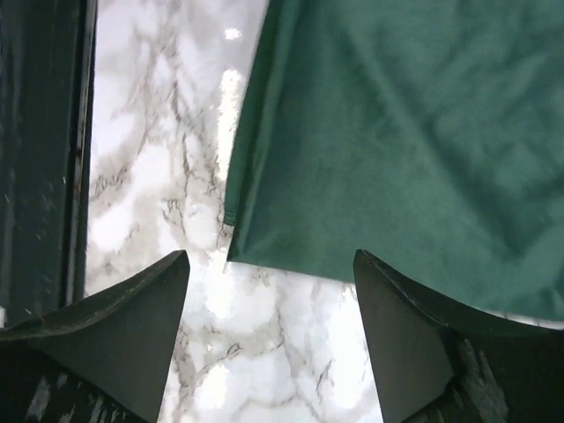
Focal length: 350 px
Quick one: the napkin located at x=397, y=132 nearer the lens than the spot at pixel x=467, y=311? No
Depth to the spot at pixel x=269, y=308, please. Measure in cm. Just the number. 26.0
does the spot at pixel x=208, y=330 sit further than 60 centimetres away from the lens No
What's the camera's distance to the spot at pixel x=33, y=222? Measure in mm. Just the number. 277
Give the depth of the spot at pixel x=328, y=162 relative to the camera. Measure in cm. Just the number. 25.0
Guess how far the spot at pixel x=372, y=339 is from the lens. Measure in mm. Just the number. 116
